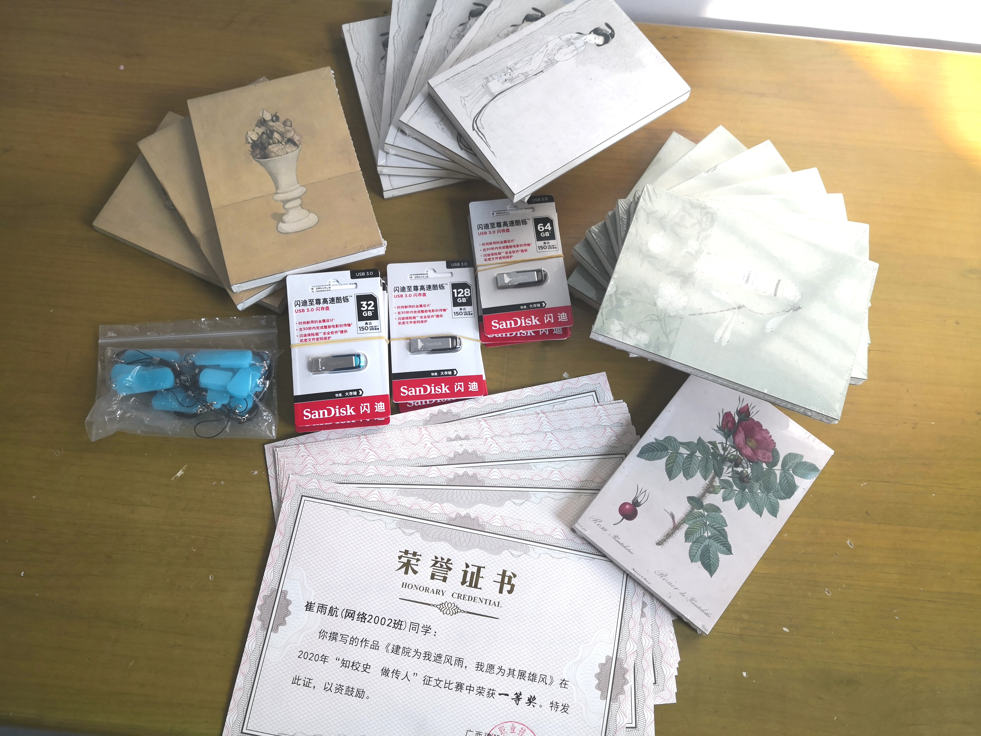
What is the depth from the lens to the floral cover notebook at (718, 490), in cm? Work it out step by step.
Edge pixels: (770, 403), (637, 581)
Actual span across the line of sight ≈ 18.4 cm
Span in the image = √((770 − 637)² + (581 − 403)²) = 222 px
Focal length ≈ 770 px
Distance from the camera = focal length × actual span ÷ span in the image = 770 × 18.4 ÷ 222 = 63.8 cm
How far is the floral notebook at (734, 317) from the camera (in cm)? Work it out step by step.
Edge pixels: (618, 257), (859, 342)
Actual span across the line of sight ≈ 19.4 cm
Span in the image = √((859 − 618)² + (342 − 257)²) = 256 px
Distance from the camera = focal length × actual span ÷ span in the image = 770 × 19.4 ÷ 256 = 58.4 cm
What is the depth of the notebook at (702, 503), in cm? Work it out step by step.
Edge pixels: (770, 403), (637, 581)
Actual span across the line of sight ≈ 18.4 cm
Span in the image = √((770 − 637)² + (581 − 403)²) = 222 px
Distance from the camera = focal length × actual span ÷ span in the image = 770 × 18.4 ÷ 222 = 63.8 cm
